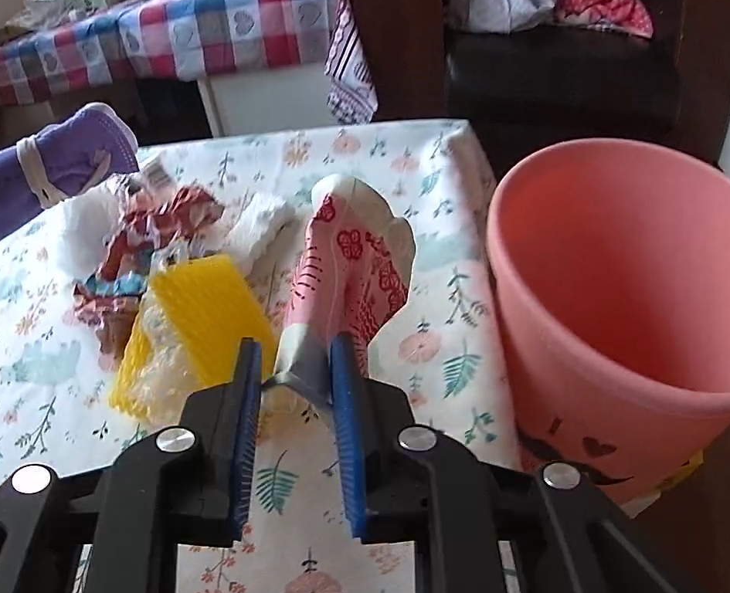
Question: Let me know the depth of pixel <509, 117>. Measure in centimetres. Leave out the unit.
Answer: 92.1

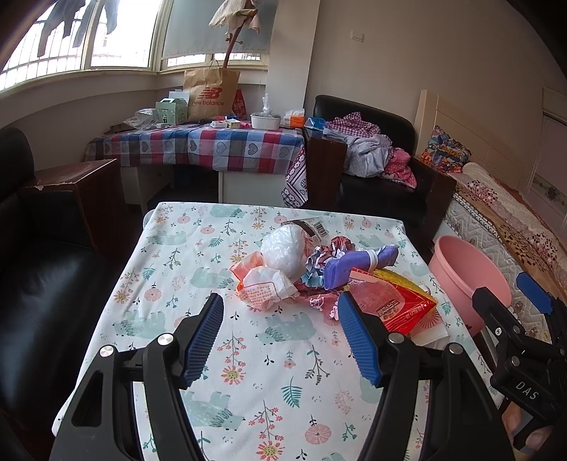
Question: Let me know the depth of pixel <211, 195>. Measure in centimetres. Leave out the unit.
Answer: 144.4

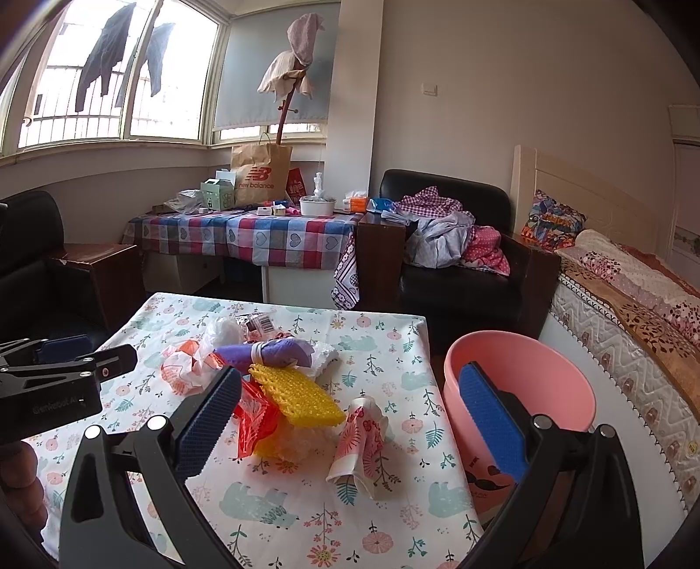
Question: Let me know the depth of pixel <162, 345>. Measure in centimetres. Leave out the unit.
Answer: 32.8

